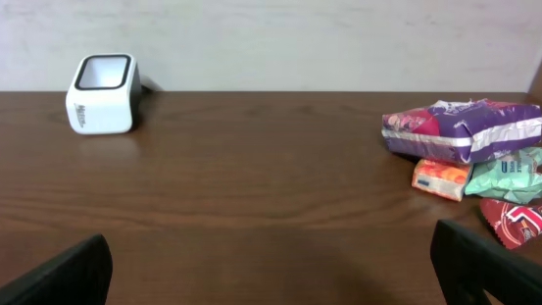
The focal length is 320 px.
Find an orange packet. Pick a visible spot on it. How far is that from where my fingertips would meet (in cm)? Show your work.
Where the fingertips would meet: at (262, 256), depth: about 9.5 cm
Orange packet: at (440, 177), depth: about 35.6 cm
Ahead = object depth - fingertip depth = 35.6 - 9.5 = 26.1 cm
Right of the fingertips: about 20.0 cm
Down from the fingertips: about 0.7 cm
Distance = sqrt(ahead^2 + right^2 + down^2) = sqrt(26.1^2 + 20.0^2 + 0.7^2) = 32.9 cm
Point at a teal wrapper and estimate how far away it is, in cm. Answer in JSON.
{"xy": [506, 179], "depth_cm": 34.4}
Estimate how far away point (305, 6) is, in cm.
53.4
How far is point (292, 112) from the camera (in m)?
0.55
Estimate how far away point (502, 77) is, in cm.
62.3
